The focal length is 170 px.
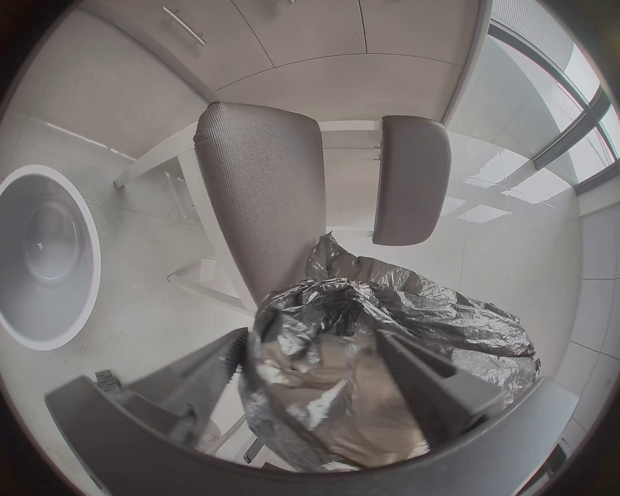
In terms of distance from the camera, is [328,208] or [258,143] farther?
[328,208]

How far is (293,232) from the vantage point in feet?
0.874

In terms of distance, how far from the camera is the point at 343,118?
44.7cm

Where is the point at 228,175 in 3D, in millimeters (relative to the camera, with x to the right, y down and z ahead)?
(-72, -65, 132)

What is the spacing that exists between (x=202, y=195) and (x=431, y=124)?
20.03 inches

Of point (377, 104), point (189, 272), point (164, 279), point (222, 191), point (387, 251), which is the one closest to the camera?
point (222, 191)

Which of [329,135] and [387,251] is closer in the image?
[329,135]

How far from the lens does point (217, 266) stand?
66.9 centimetres

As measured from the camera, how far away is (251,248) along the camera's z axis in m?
0.175

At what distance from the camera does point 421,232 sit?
18.68 inches

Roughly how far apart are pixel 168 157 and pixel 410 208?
0.554m

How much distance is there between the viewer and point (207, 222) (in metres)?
0.205

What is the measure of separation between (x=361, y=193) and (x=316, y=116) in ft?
1.998

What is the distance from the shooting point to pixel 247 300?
302 mm

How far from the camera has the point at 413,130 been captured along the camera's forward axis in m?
0.317

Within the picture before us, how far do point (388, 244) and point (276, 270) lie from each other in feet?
1.438

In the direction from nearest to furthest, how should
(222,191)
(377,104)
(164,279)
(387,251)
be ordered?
(222,191) → (377,104) → (164,279) → (387,251)

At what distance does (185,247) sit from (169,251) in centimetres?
6.4

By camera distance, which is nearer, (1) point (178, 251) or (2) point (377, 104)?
(2) point (377, 104)

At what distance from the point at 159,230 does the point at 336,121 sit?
0.601 metres

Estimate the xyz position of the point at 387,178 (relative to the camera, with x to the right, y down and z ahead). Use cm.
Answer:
(21.3, -19.4, 41.4)

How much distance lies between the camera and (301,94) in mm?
372

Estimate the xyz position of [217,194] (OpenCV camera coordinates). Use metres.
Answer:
(-0.086, -0.051, 0.139)
